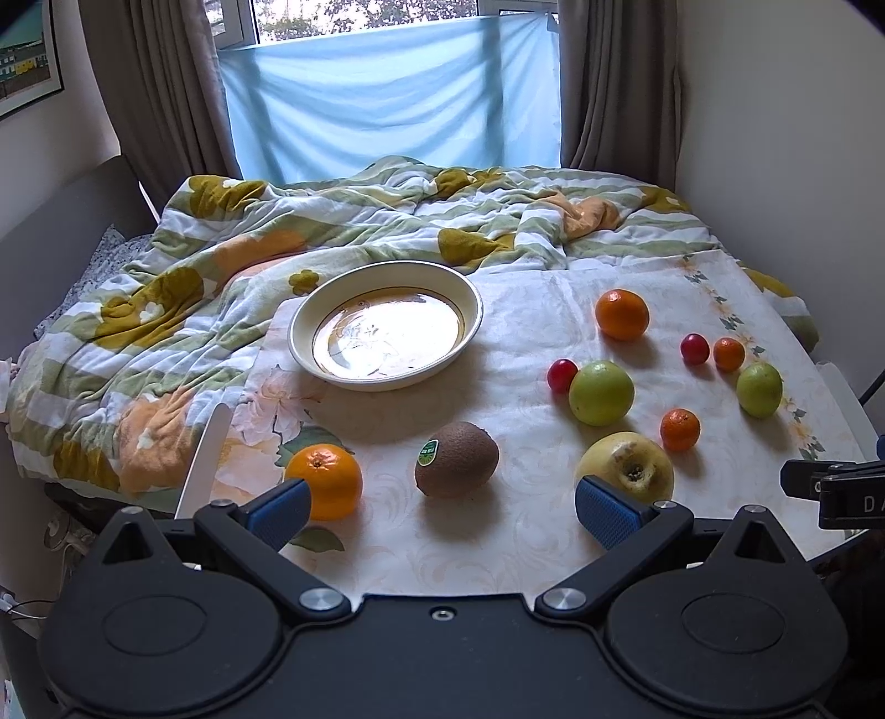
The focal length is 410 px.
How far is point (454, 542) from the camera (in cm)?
27.2
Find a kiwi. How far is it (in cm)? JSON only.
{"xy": [459, 458], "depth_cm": 27.6}
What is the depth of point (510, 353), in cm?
39.5
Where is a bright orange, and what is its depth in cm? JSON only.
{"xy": [333, 475], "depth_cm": 26.9}
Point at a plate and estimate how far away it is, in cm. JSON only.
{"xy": [382, 326], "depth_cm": 42.7}
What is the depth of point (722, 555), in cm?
6.5
